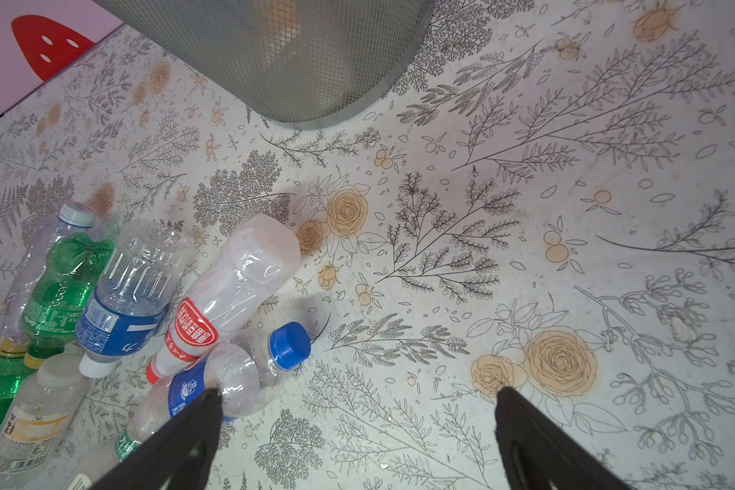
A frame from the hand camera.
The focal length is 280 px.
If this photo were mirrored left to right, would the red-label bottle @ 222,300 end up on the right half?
yes
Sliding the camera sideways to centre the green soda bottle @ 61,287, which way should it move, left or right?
left
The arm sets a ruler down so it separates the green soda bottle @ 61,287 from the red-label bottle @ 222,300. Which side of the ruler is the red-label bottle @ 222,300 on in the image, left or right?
right
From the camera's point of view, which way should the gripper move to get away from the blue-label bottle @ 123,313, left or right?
right
